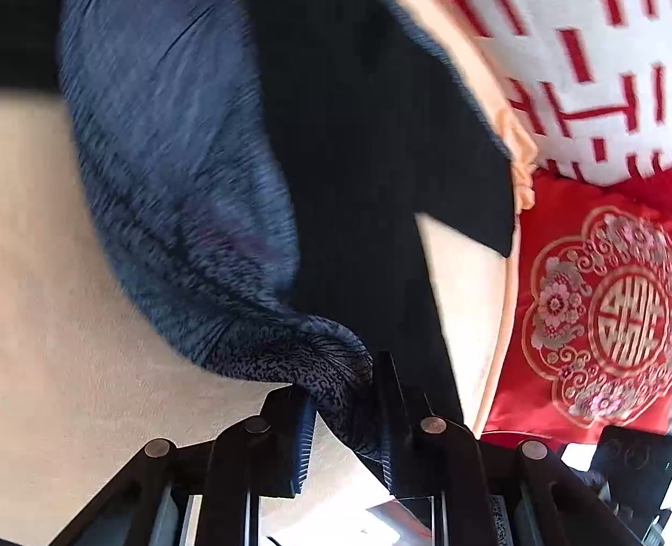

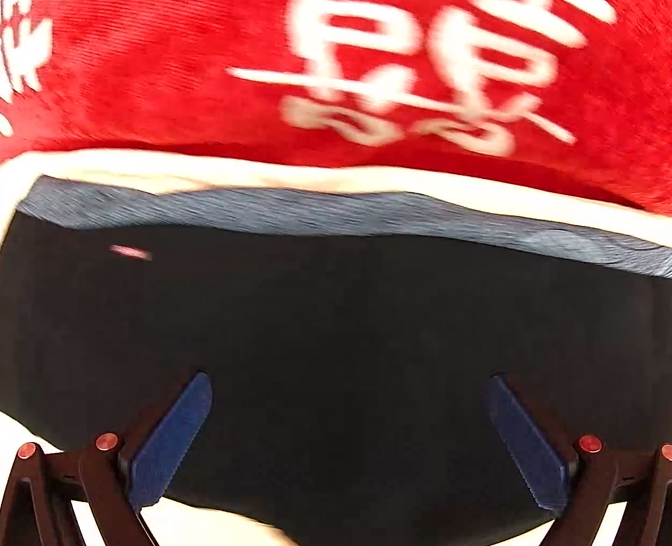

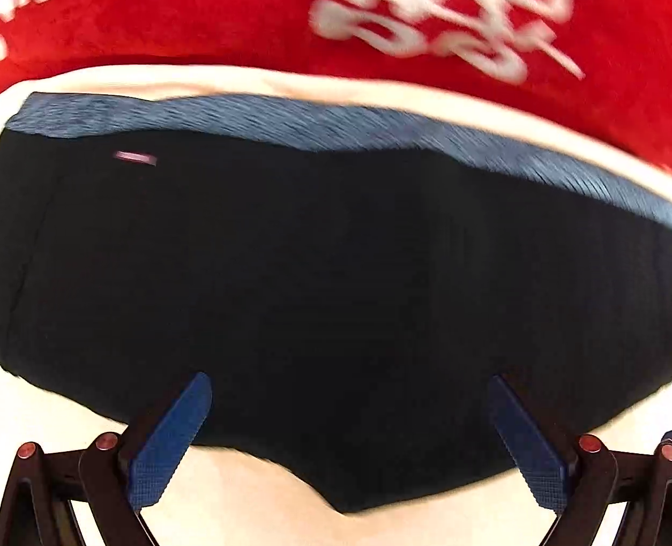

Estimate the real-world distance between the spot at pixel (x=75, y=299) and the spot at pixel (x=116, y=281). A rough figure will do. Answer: about 25 millimetres
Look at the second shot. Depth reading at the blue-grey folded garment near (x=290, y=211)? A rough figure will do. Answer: about 186 millimetres
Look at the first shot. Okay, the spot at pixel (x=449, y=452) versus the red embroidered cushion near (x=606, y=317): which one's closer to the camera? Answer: the spot at pixel (x=449, y=452)
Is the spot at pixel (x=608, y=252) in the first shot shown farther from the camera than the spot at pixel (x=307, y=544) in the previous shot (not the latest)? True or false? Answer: true
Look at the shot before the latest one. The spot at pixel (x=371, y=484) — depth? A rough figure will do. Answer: about 137 millimetres
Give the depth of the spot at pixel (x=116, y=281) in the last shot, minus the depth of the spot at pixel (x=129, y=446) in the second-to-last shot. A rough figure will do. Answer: 58 millimetres
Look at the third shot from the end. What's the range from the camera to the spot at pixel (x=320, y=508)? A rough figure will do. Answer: about 174 millimetres
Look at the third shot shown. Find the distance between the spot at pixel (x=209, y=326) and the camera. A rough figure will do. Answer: about 120 millimetres
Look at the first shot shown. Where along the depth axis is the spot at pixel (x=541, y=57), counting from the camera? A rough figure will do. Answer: about 215 millimetres
